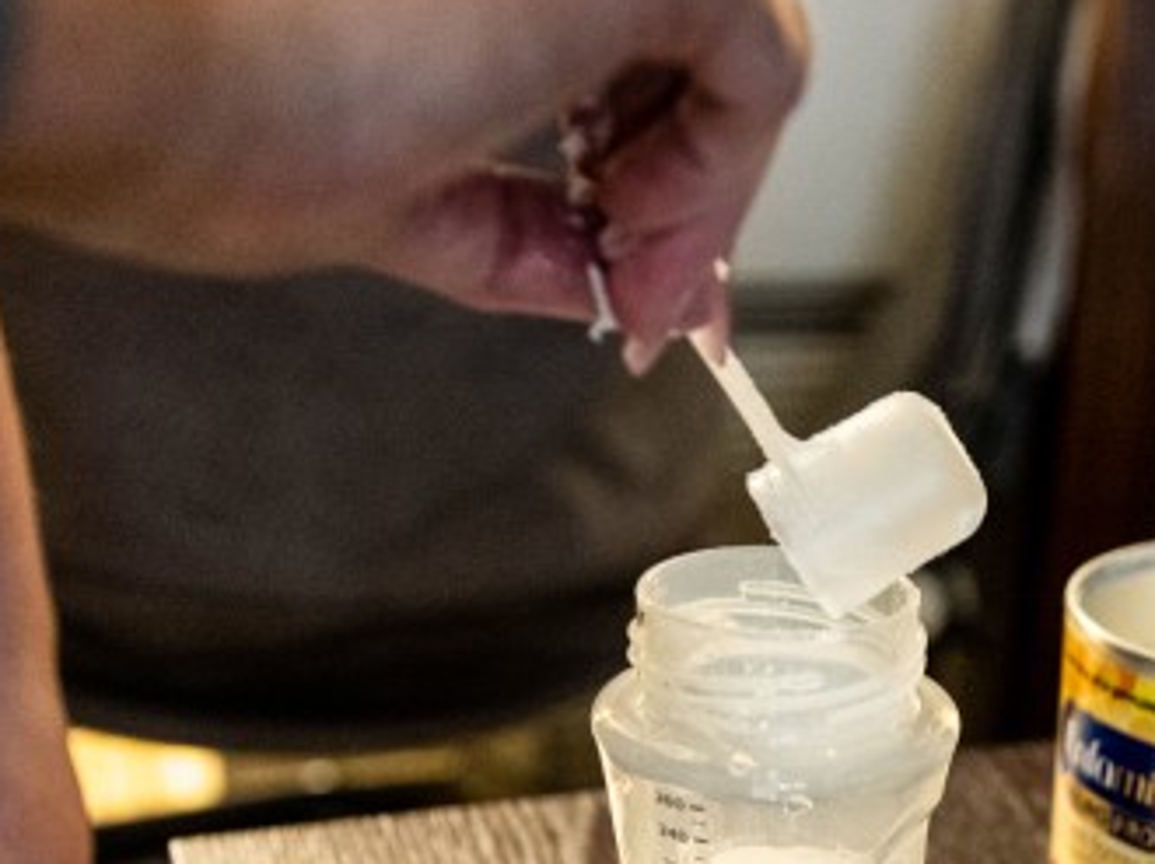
The real-world width of the plastic formula scoop is close to 4.2cm.
The distance between the lens and the plastic formula scoop is 69.4cm.
